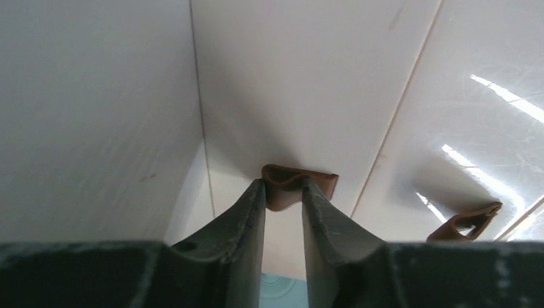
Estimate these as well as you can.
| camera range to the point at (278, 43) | 4.1 in |
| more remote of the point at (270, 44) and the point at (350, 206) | the point at (350, 206) |
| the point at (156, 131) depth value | 3.7 in |
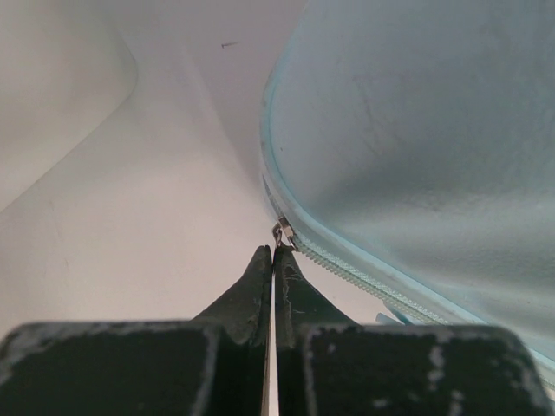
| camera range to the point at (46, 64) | 6.2 in |
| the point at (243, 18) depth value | 10.0 in |
